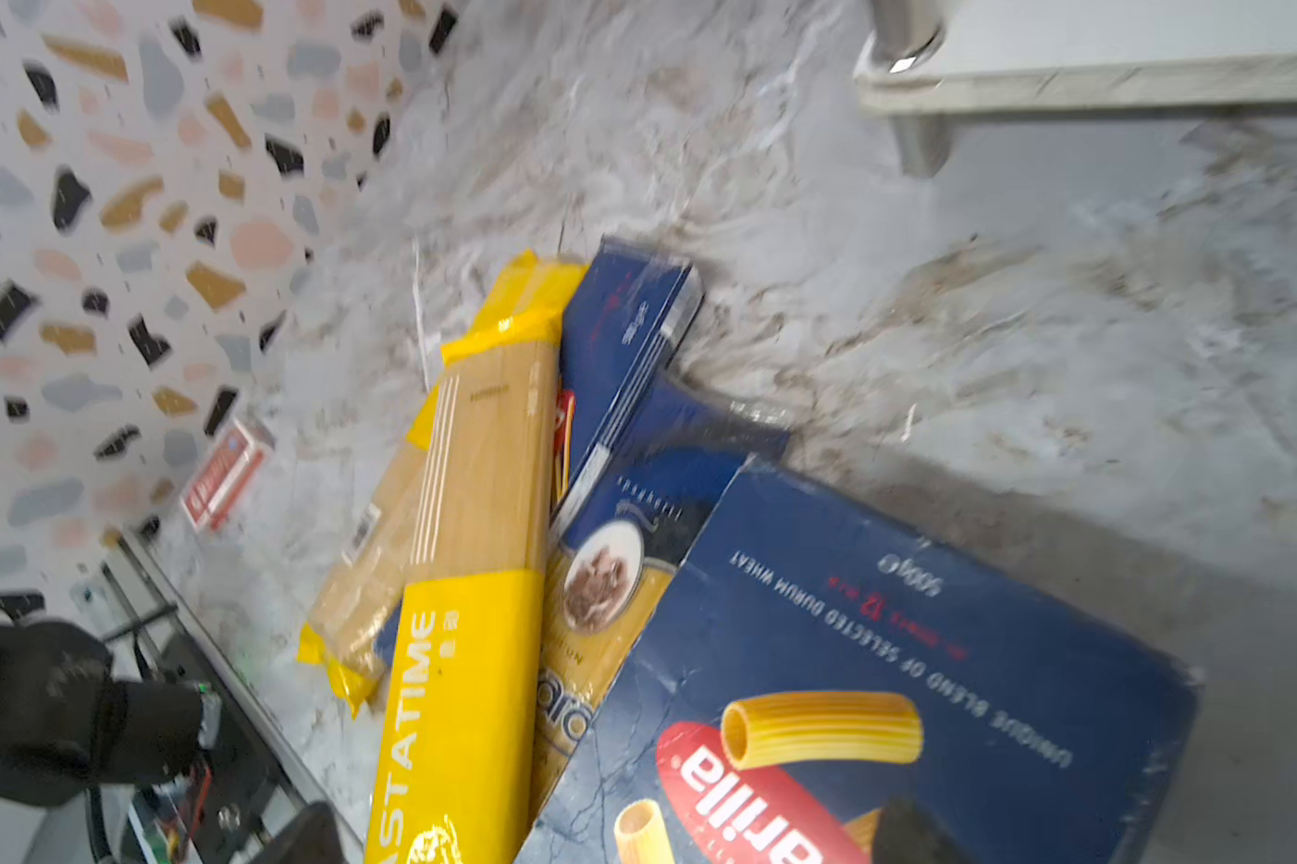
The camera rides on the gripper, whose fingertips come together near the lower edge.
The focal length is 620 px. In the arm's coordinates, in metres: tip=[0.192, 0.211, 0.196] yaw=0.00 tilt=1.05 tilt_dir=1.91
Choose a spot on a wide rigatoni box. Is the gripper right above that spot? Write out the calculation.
Wide rigatoni box: at (846, 672)
Where the gripper would land: (810, 840)
Error right in the image ~ 0.018 m
Error up in the image ~ 0.043 m
Image right, in the arm's axes = (cos(yaw), sin(yaw)) = (cos(0.00), sin(0.00)) = (1.000, 0.000)
Image up, in the arm's axes = (-sin(yaw), cos(yaw)) = (0.000, 1.000)
Move = error right * image right + error up * image up = 0.018 * (1.000, 0.000) + 0.043 * (0.000, 1.000) = (0.018, 0.043) m
Target = tip + move = (0.192, 0.211) + (0.018, 0.043) = (0.210, 0.254) m
Length of the move = sqrt(0.018**2 + 0.043**2) = 0.047 m
Lined up (within 0.02 m)? 0.047 >= 0.02, so no
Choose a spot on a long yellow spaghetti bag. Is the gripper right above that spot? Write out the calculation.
Long yellow spaghetti bag: at (451, 775)
Where the gripper would land: (810, 840)
Error right in the image ~ -0.156 m
Error up in the image ~ 0.023 m
Image right, in the arm's axes = (cos(yaw), sin(yaw)) = (cos(0.00), sin(0.00)) = (1.000, 0.000)
Image up, in the arm's axes = (-sin(yaw), cos(yaw)) = (0.000, 1.000)
Move = error right * image right + error up * image up = -0.156 * (1.000, 0.000) + 0.023 * (0.000, 1.000) = (-0.156, 0.023) m
Target = tip + move = (0.192, 0.211) + (-0.156, 0.023) = (0.036, 0.234) m
Length of the move = sqrt((-0.156)**2 + 0.023**2) = 0.158 m
Lined up (within 0.02 m)? 0.158 >= 0.02, so no
